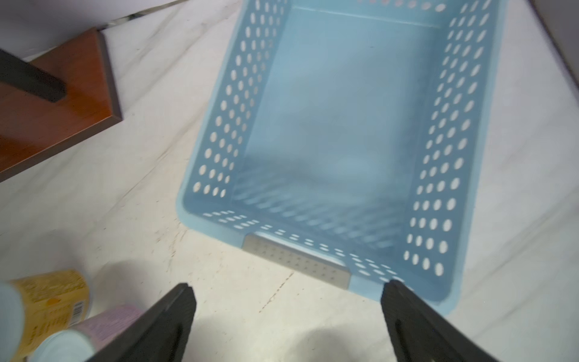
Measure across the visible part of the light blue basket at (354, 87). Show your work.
True size ≈ 21.6 cm
Opposite edges: (207, 110), (481, 157)
Size in pixels = √((481 − 207)² + (157 − 110)²) = 278 px
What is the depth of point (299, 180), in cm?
23.7
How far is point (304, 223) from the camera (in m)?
0.23
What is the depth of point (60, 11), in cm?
29.9
